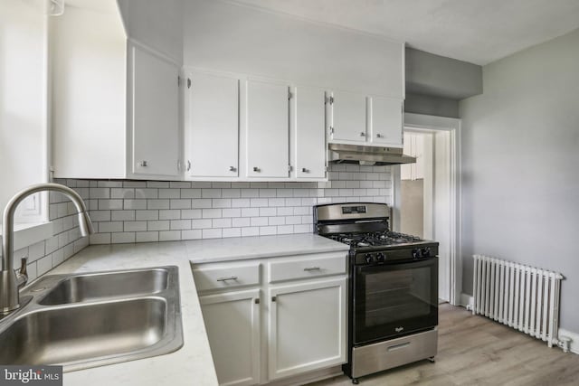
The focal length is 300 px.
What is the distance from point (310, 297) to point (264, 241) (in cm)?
54

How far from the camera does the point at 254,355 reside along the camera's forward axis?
191 centimetres

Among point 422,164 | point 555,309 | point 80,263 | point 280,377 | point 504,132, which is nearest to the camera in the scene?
point 80,263

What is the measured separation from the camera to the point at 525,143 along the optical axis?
2.83m

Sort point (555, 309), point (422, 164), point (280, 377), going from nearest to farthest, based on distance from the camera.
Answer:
point (280, 377) < point (555, 309) < point (422, 164)

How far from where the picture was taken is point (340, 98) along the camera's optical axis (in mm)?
2436

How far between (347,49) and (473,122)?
1.84 m

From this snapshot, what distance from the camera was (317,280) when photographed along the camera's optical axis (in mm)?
2072

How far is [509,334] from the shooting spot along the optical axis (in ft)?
9.20

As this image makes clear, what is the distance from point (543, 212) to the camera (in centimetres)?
268

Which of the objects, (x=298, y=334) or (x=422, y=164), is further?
(x=422, y=164)

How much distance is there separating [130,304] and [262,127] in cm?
148

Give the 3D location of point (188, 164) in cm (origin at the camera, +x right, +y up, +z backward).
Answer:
(-68, 20, -203)

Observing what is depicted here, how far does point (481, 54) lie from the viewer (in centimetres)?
297

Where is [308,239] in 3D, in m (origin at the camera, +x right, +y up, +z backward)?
(0.16, -0.37, -2.42)

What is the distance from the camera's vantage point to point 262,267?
6.38 ft

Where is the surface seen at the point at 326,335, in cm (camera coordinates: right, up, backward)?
(26, -100, -210)

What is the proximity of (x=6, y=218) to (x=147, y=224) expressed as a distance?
1313mm

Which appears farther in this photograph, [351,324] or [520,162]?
[520,162]

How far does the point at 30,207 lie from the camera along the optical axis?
146 centimetres

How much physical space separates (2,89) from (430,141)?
3.84 m

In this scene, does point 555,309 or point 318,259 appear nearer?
point 318,259

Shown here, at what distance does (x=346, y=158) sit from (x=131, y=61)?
1.57 meters
